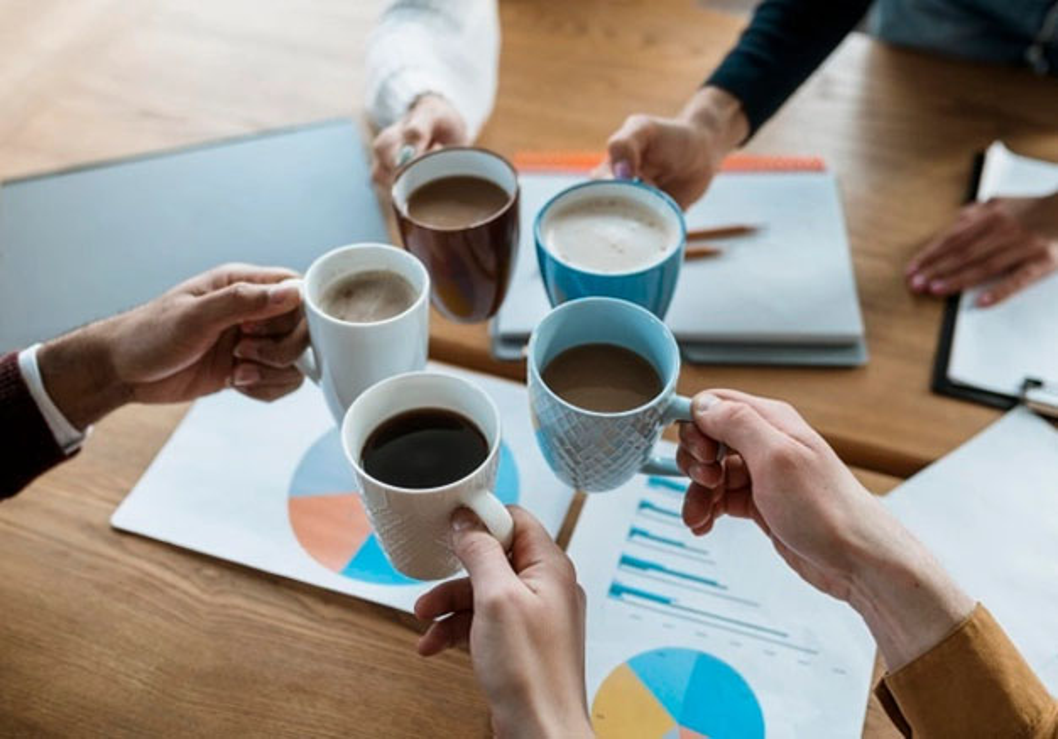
[request] Please tell me whether the surface at (x=17, y=80) or the black clipboard at (x=943, y=349) is farther from the camera.
[reply] The surface at (x=17, y=80)
[request] How far away does the printed chart paper at (x=305, y=491) sit from the point where this was shot, in inches? Roughly is fine.
[reply] 39 inches
[request] The surface at (x=129, y=355) — depth, in inches? Roughly is fine.
[reply] 39 inches
[request] Camera-to-spiral notebook at (x=736, y=284) range, in inches? Roughly is fine.
[reply] 43 inches
[request] Find the real distance, not the image one, between the spiral notebook at (x=736, y=284) and the black clipboard at (x=943, y=349). Report lengths in inches. Roughly is fine.
[reply] 6 inches
[request] Need depth of the surface at (x=1047, y=525) from the camera. Report lengths in inches. Roughly is fine.
[reply] 38 inches
[request] Report the depth value at the surface at (x=878, y=372). Report lengths in inches. Roughly is fine.
[reply] 41 inches
